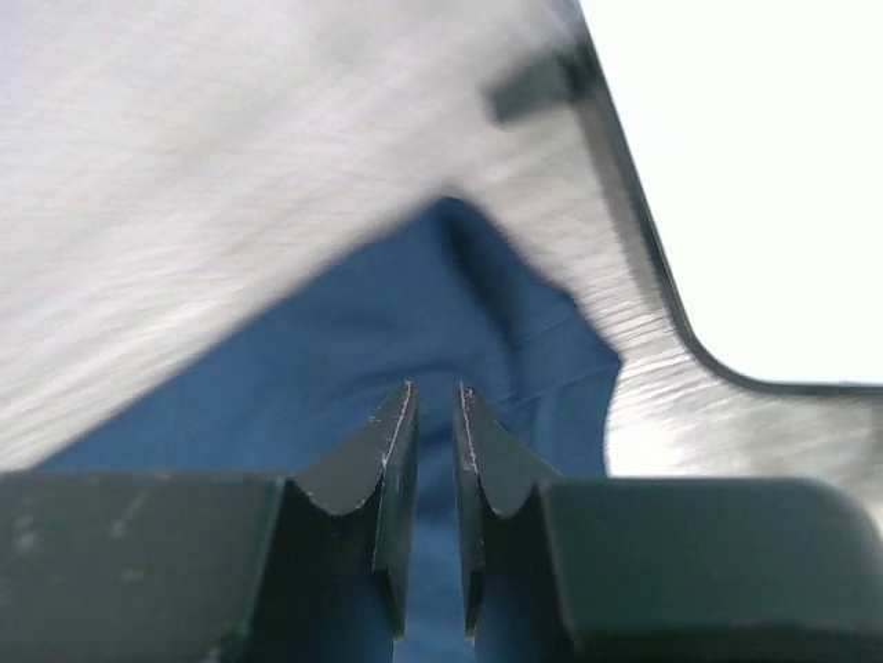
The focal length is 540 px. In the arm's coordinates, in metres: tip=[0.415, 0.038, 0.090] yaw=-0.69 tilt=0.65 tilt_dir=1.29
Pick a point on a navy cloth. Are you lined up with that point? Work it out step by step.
Navy cloth: pixel (436, 307)
Going straight down, the gripper lands at: (489, 326)
Offset right in the picture ~ -0.022 m
Offset up in the picture ~ 0.006 m
Picture right, in the arm's axes = (cos(yaw), sin(yaw)) = (cos(-0.69), sin(-0.69)) = (0.771, -0.637)
Picture up, in the arm's axes = (-sin(yaw), cos(yaw)) = (0.637, 0.771)
Move = offset right * picture right + offset up * picture up = -0.022 * (0.771, -0.637) + 0.006 * (0.637, 0.771) = (-0.013, 0.019) m
New position = tip + move = (0.415, 0.038) + (-0.013, 0.019) = (0.402, 0.057) m
Distance to move = sqrt((-0.013)**2 + 0.019**2) = 0.023 m
Lined up (within 0.02 m)? 0.023 >= 0.02, so no
